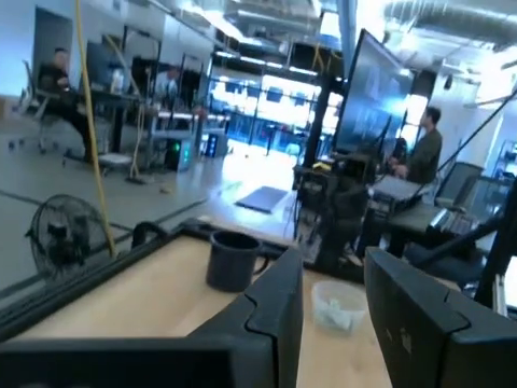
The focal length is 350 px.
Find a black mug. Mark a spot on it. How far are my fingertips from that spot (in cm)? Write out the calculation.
Where the fingertips would meet: at (331, 258), depth: about 11.0 cm
Black mug: at (229, 276), depth: about 63.7 cm
Forward = object depth - fingertip depth = 63.7 - 11.0 = 52.7 cm
Right of the fingertips: about -13.6 cm
Down from the fingertips: about 12.4 cm
Total distance = sqrt(forward^2 + right^2 + down^2) = sqrt(52.7^2 + (-13.6)^2 + 12.4^2) = 55.8 cm
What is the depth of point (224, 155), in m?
5.413
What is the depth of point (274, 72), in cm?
520.9
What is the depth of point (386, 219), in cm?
122.4
